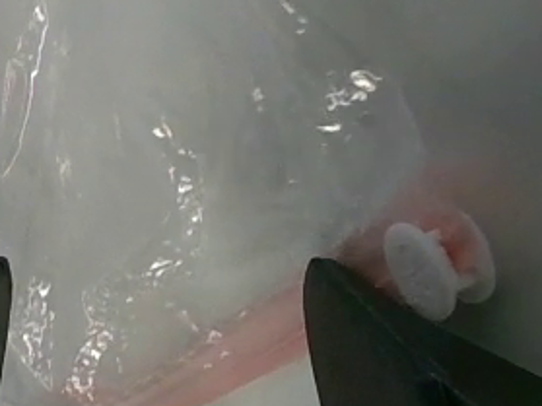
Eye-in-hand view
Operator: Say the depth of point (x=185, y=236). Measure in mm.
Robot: About 171 mm
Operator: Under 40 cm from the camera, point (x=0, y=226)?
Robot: Yes
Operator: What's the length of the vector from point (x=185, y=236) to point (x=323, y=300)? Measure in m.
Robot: About 0.044 m
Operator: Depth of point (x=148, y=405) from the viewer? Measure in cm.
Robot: About 21.2 cm
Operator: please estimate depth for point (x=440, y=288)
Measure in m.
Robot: About 0.123 m
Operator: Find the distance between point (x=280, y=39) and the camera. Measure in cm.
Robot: About 13.2 cm
